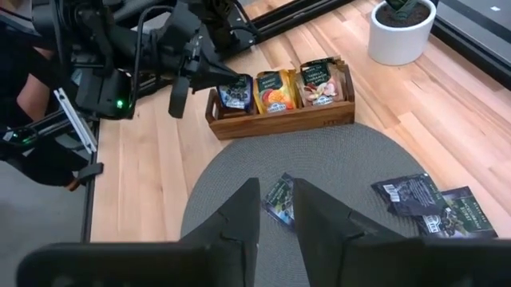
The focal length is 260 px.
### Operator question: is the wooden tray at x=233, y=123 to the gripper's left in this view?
Yes

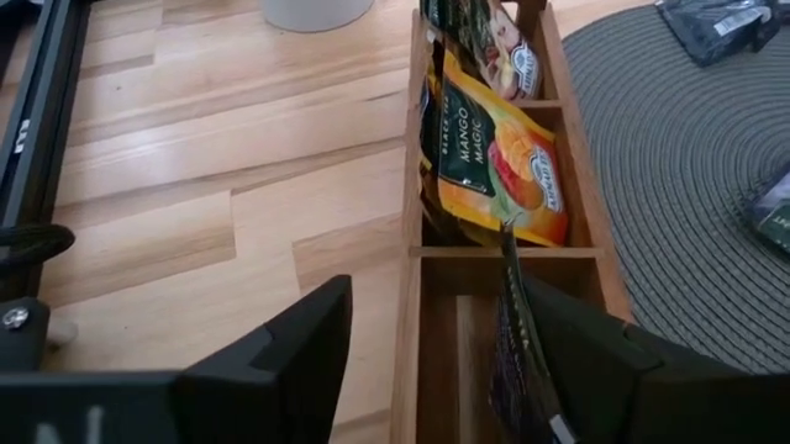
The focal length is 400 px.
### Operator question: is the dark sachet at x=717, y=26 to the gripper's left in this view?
No

